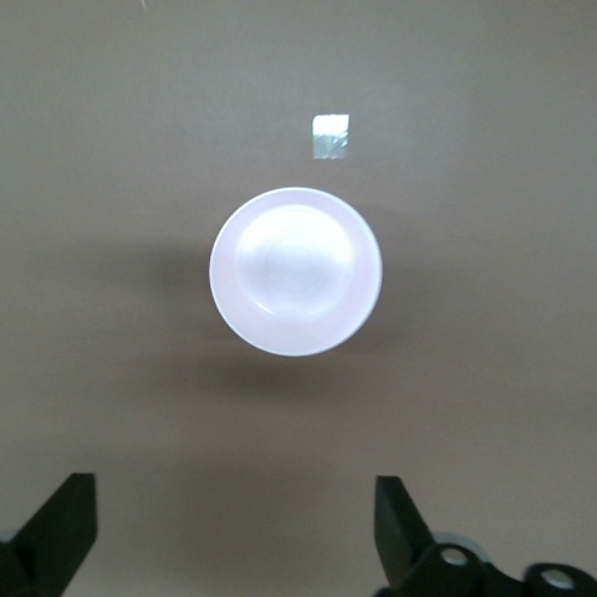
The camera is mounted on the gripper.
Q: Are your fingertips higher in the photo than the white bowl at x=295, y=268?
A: No
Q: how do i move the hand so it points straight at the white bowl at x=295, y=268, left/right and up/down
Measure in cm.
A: Right 3.2 centimetres / up 7.1 centimetres
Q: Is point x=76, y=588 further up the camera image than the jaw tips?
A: No
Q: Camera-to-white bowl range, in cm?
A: Approx. 37.8 centimetres
